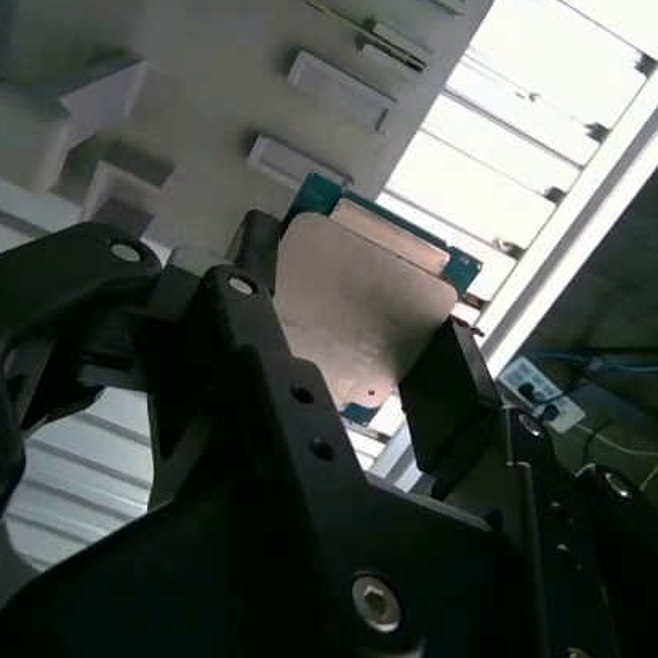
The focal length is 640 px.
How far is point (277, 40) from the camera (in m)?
0.319
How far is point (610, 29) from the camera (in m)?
0.323
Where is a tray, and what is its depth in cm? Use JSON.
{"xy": [220, 53], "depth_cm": 32.2}
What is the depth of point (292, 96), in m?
0.331
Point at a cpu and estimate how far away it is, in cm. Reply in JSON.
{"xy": [362, 317], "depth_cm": 14.7}
